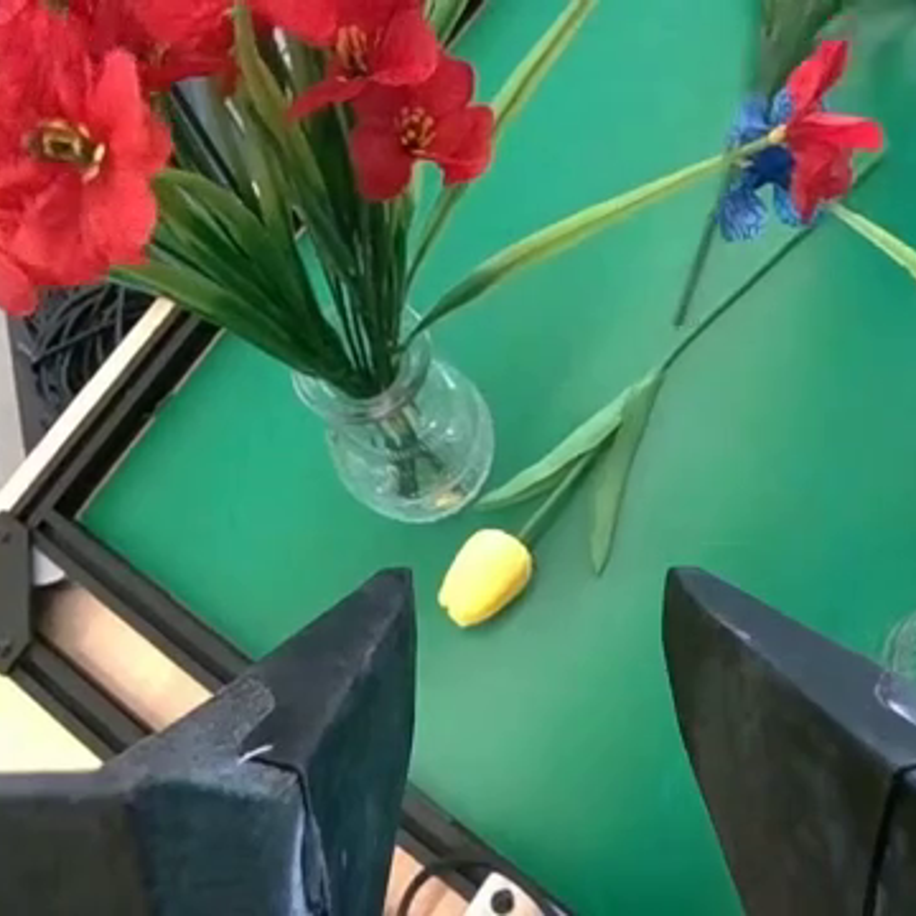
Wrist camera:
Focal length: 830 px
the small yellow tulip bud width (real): 47 millimetres
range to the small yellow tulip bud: 361 millimetres
